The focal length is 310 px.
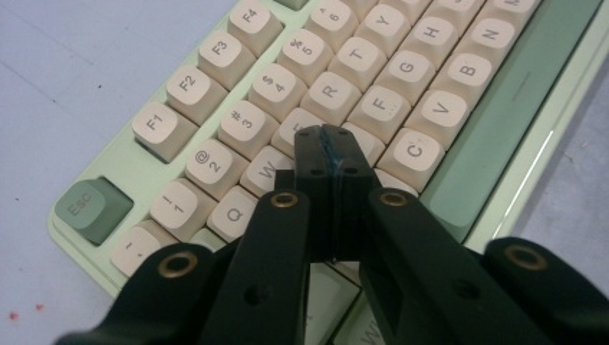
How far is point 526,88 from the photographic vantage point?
0.354 ft

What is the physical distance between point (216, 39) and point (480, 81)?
10.0cm

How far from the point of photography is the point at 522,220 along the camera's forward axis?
0.120 metres

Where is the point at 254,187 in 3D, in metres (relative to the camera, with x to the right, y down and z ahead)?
(-0.017, 0.005, 0.108)

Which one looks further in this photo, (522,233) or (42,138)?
(42,138)

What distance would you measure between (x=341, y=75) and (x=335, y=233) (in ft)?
0.212

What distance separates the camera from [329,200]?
0.083 metres

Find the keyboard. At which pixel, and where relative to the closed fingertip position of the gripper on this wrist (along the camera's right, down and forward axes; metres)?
[402, 79], offset (0.031, -0.030, 0.006)

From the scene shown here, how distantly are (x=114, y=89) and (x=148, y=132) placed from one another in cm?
8.6

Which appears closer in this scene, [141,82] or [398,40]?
[398,40]

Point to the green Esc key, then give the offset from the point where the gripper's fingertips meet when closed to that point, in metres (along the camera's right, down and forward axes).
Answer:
(92, 209), offset (-0.078, 0.017, -0.001)

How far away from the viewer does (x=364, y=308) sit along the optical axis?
91 millimetres

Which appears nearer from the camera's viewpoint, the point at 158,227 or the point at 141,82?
the point at 158,227

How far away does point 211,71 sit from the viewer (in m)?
0.122

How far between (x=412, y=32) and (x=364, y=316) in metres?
0.105

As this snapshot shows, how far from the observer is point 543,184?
0.404 ft

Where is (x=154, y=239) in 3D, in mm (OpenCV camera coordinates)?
(-50, 22, 102)

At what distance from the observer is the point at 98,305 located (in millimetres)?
133

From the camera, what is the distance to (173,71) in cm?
17.3
